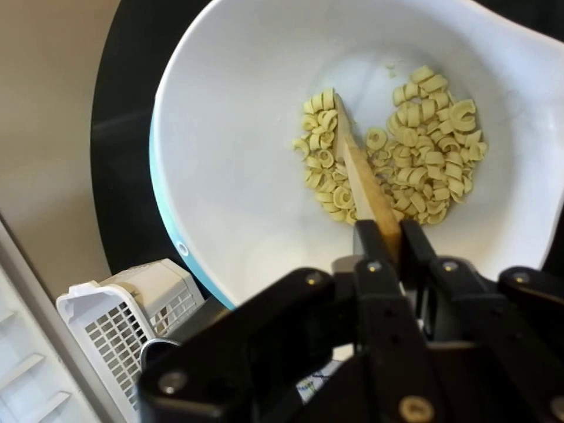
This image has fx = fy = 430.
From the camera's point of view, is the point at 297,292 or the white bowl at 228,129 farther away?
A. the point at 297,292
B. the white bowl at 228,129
B
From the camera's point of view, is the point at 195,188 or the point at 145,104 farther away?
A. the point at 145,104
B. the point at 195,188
A
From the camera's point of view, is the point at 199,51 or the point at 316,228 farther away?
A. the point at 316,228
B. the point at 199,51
A
